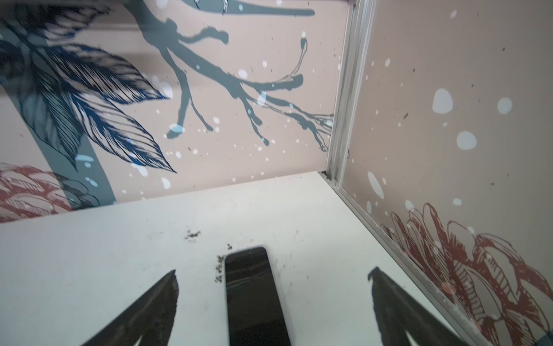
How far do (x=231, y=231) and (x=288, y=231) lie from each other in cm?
11.2

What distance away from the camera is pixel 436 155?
0.992ft

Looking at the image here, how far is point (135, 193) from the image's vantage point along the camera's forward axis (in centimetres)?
46.6

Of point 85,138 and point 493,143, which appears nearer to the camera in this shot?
point 493,143

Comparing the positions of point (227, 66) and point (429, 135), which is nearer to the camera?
point (429, 135)

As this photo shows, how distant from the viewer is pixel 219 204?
44.9cm

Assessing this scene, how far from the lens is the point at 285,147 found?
1.737 ft

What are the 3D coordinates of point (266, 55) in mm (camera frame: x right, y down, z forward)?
(-18, -231, 417)

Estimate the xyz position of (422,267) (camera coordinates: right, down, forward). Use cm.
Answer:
(27.3, 16.6, 35.7)

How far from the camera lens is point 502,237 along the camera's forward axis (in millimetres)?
240

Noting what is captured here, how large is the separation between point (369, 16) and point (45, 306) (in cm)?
70.5

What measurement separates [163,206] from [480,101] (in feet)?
1.871

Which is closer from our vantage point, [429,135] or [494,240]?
[494,240]

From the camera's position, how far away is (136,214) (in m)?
0.419

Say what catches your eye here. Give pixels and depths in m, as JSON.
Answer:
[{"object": "glossy black phone", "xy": [254, 296], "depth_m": 0.274}]

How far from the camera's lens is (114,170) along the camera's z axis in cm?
43.5

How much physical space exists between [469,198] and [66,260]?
2.078 feet

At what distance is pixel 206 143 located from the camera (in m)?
0.468
